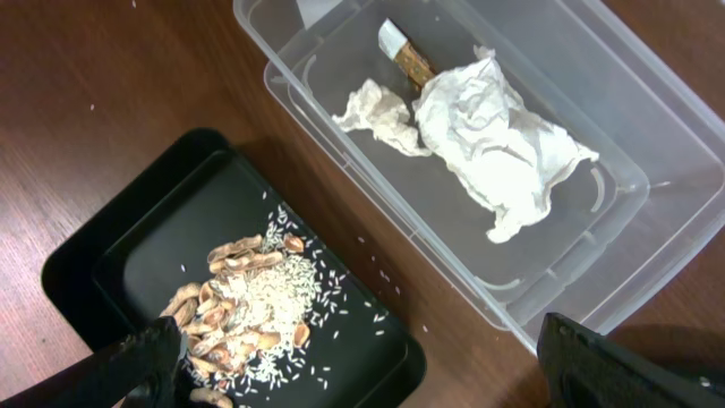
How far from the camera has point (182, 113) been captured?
0.344 meters

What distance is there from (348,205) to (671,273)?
232 millimetres

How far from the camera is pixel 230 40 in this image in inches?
13.84

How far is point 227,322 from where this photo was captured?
0.313 meters

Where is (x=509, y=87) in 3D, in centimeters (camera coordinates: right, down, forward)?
(12.1, -9.8, 30.6)

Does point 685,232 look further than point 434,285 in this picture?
No

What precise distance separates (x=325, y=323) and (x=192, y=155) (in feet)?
0.615

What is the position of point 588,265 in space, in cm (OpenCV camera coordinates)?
(19.2, 5.1, 31.2)

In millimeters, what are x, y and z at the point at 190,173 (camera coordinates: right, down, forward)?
(-157, -29, 333)

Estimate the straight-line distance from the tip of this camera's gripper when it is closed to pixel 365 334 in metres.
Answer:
0.236

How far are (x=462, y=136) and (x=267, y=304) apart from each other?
0.215m

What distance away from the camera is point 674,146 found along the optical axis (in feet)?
0.878

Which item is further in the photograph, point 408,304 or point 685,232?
point 408,304

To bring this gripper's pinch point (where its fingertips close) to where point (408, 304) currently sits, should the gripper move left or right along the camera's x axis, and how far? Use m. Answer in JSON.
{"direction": "right", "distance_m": 0.040}

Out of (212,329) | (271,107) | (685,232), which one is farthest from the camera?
(271,107)

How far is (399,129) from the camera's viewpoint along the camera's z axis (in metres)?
0.313

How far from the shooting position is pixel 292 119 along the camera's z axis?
0.342 meters

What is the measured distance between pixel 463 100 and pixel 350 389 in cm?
25.9

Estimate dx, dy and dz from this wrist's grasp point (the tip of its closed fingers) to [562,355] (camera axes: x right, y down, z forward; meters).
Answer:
(0.047, 0.001, -0.010)

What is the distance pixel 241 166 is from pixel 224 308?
0.126 metres

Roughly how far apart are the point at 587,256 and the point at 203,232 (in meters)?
0.338

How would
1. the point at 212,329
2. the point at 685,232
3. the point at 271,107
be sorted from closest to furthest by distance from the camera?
the point at 685,232 → the point at 212,329 → the point at 271,107

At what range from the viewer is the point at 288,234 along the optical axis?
1.067 feet

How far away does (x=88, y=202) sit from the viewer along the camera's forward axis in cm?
33.6

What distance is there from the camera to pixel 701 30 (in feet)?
1.139

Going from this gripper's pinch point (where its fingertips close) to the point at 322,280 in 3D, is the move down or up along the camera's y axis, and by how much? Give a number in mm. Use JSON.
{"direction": "down", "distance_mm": 32}

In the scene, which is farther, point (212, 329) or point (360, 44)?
point (360, 44)
